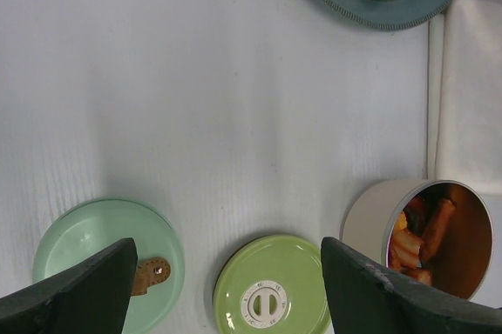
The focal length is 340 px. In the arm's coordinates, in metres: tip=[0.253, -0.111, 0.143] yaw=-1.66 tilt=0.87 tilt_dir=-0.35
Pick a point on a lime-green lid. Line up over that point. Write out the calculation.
Lime-green lid: at (270, 301)
Spot straight below the gripper: (182, 217)
Offset right in the image: about 0.074 m
Offset up in the image: about -0.076 m
Image right, in the arm's axes = (cos(yaw), sin(yaw)) = (cos(-1.66), sin(-1.66)) = (-0.089, -0.996)
Image up, in the arm's axes = (-sin(yaw), cos(yaw)) = (0.996, -0.089)
Move = offset right * image right + offset up * image up = 0.074 * (-0.089, -0.996) + (-0.076) * (0.996, -0.089) = (-0.082, -0.067) m
New position = tip + move = (0.253, -0.111) + (-0.082, -0.067) = (0.171, -0.178) m
Distance to move = sqrt((-0.082)^2 + (-0.067)^2) = 0.106 m
Lined up before moving (within 0.02 m)? 0.106 >= 0.02, so no
